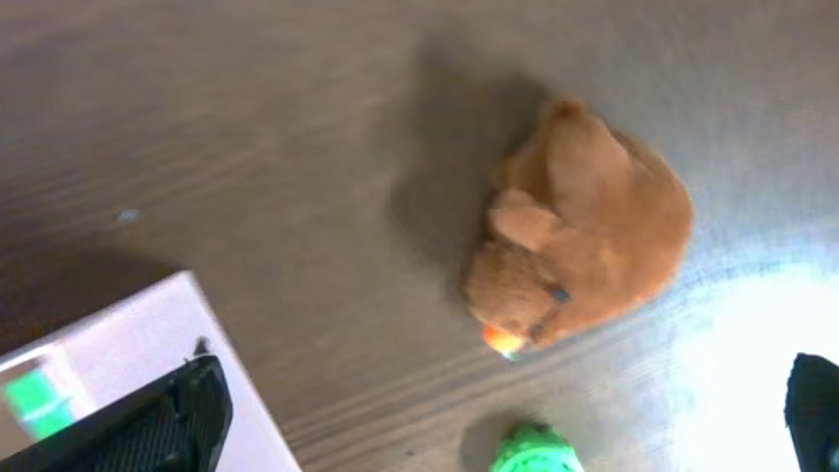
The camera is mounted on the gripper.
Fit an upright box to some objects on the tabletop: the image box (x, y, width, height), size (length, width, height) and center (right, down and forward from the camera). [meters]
brown plush toy: [465, 99, 229, 257]; [0.114, 0.083, 0.079]; [0.067, 0.004, 0.257] m

